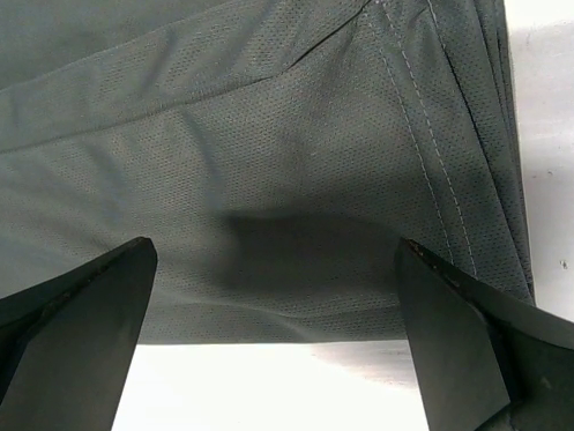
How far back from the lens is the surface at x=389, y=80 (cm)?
14.4 cm
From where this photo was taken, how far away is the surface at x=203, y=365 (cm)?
21.8 cm
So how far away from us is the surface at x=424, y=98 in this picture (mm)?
143 mm
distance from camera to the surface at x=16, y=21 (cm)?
17.8 cm
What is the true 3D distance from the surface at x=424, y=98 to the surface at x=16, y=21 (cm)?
16.1 cm
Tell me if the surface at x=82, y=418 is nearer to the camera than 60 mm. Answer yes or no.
no
